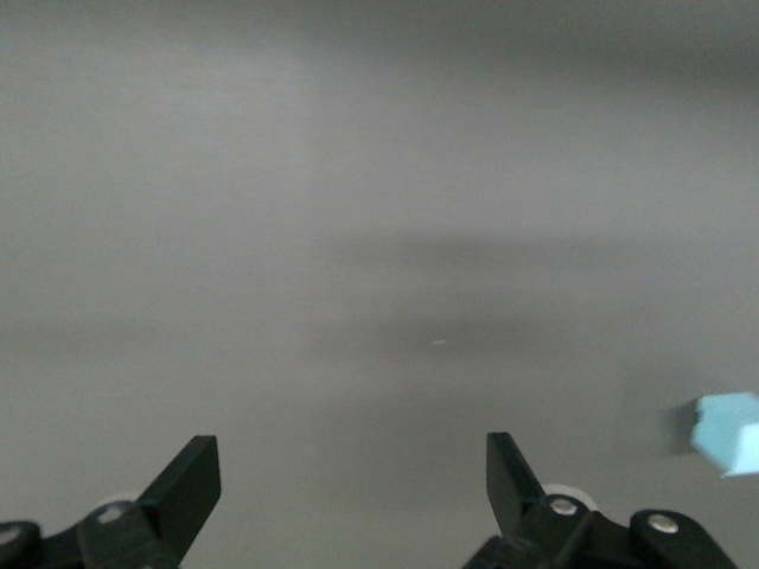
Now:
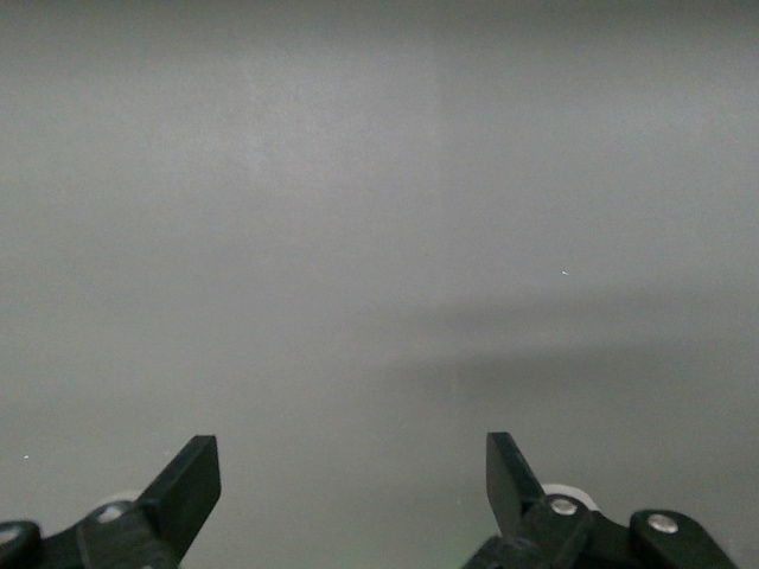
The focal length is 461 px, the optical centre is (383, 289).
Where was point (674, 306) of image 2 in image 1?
[553, 385]
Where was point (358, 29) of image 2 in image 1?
[210, 27]
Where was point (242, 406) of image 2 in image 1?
[58, 458]
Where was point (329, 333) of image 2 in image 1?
[165, 386]
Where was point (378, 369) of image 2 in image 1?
[223, 428]
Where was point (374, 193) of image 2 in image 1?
[223, 233]
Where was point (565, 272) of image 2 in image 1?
[440, 341]
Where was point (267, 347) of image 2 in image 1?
[89, 396]
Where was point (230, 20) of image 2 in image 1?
out of view
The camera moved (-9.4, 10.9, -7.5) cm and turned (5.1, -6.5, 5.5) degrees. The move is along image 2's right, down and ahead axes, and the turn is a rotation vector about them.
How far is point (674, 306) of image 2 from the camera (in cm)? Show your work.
Match in image 1: (553, 385)
Lens distortion: small
With the camera's turn undone = (553, 385) rotated by (-5.1, 6.5, -5.5) degrees = (631, 414)
Disparity in y = 414 − 306 = 108 px
Pixels from centre = 414 − 289 = 125 px
Depth = (focal length × move down − pixels from centre × move ahead) ÷ disparity = (461 × 10.9 − 125 × (-7.5)) ÷ 108 = (5024.9 − (-937.5)) ÷ 108 = 5962.4 ÷ 108 = 55.2 cm
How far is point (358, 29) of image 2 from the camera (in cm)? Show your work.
Match in image 1: (210, 27)
Lens distortion: small
With the camera's turn undone = (210, 27) rotated by (-5.1, 6.5, -5.5) degrees = (253, 101)
Disparity in x = 253 − 358 = -105 px
Pixels from centre = 253 − 383 = -130 px
Depth = (focal length × move right − pixels from centre × move ahead) ÷ disparity = (461 × (-9.4) − (-130) × (-7.5)) ÷ (-105) = (-4333.4 − 975) ÷ (-105) = -5308.4 ÷ (-105) = 50.6 cm
